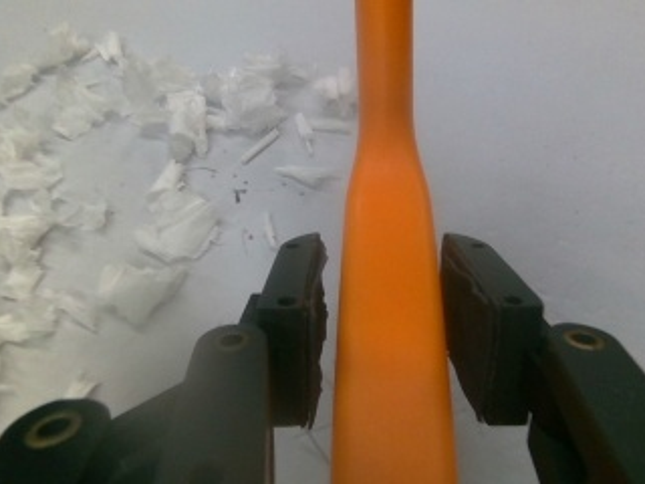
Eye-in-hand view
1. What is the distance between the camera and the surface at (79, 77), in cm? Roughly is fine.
Around 27 cm
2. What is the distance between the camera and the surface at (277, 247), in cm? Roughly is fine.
Around 18 cm
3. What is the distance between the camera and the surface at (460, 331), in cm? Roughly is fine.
Around 8 cm
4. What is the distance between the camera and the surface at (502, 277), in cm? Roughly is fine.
Around 8 cm
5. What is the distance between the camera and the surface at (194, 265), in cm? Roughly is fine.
Around 18 cm
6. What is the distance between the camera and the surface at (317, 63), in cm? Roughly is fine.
Around 25 cm
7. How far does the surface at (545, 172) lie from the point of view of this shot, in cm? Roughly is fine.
Around 19 cm
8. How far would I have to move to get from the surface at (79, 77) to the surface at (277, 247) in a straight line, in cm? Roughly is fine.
Around 18 cm
